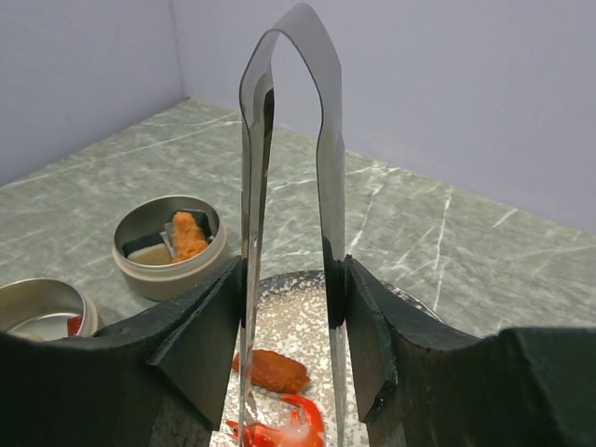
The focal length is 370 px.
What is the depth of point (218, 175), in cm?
54.8
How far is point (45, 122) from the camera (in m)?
0.556
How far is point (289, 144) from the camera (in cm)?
62.1
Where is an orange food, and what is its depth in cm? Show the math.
Pixel: (277, 372)
Endpoints: (273, 390), (284, 356)
Apparent size = sqrt((284 - 273)^2 + (390 - 356)^2) = 36 px
Real size ≈ 2.8 cm
Depth = focal length * real size / apparent size = 370 * 2.8 / 36 = 28.8 cm
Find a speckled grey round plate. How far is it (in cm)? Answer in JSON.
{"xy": [292, 306], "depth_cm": 36.9}
